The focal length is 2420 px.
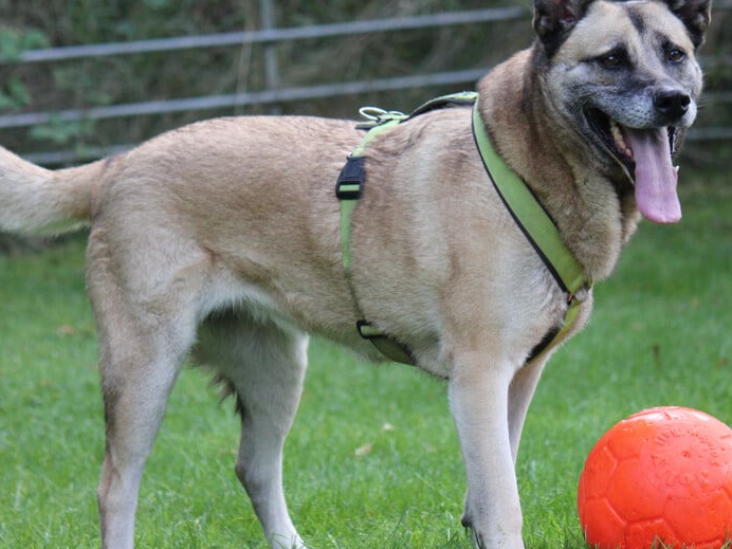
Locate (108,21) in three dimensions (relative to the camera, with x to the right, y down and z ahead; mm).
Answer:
(-2330, -2287, 21897)

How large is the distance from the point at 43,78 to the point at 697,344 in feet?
28.2

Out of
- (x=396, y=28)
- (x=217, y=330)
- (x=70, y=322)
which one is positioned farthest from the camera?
(x=396, y=28)

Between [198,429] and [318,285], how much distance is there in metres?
4.32

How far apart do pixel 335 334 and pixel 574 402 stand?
169 inches

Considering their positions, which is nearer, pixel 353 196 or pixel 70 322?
pixel 353 196

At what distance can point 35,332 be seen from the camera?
17262mm

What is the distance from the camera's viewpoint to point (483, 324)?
303 inches

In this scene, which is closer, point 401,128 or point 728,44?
point 401,128

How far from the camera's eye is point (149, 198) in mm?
8698

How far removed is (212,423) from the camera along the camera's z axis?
12929 mm

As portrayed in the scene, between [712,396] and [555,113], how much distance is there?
196 inches

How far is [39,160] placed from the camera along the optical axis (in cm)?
2100

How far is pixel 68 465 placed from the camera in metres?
11.4

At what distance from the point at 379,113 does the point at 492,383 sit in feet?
7.56

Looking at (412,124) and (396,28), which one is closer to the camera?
(412,124)

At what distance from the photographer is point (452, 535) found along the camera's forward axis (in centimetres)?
863

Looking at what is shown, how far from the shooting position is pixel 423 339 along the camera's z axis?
8.24m

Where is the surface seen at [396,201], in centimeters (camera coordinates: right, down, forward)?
(10, -25, 822)

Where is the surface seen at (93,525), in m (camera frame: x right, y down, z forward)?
(-1.10, 1.01, 9.75)

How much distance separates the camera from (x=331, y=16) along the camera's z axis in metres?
23.2

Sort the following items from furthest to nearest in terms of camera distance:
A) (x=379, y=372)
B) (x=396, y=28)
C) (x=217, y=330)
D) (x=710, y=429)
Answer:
(x=396, y=28) > (x=379, y=372) > (x=217, y=330) > (x=710, y=429)

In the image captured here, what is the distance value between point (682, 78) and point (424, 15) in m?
15.7
